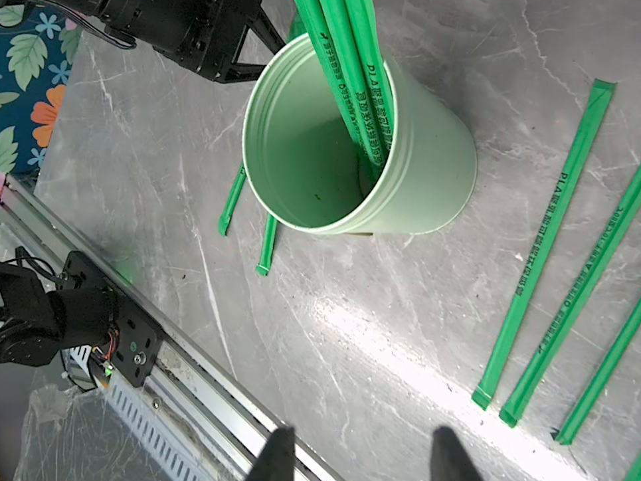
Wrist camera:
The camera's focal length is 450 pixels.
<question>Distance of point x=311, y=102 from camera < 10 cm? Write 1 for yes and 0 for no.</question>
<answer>0</answer>
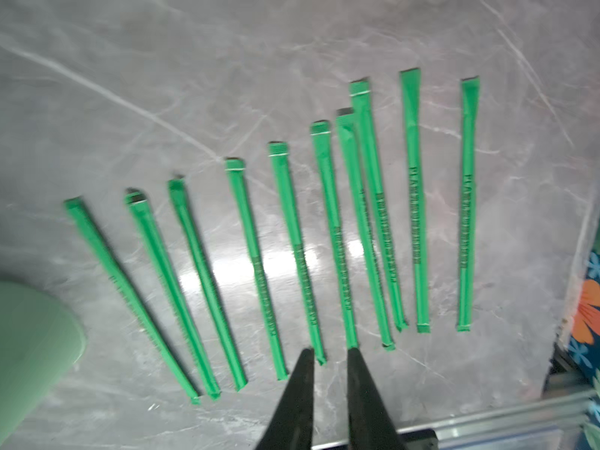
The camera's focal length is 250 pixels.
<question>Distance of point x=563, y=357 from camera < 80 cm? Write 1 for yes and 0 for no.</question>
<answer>1</answer>
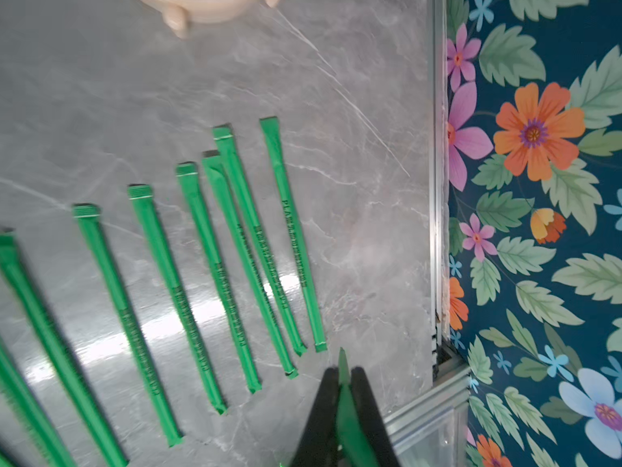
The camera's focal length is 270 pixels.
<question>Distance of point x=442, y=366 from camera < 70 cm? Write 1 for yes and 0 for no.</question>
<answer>1</answer>
